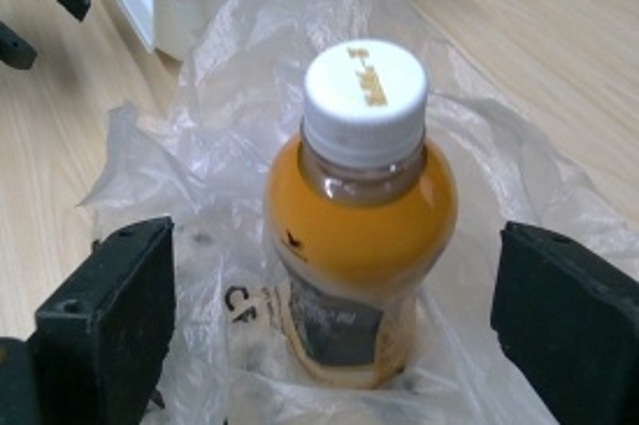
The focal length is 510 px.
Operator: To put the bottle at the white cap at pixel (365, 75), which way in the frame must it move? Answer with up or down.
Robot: up
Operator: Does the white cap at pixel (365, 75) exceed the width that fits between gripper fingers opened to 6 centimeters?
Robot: no
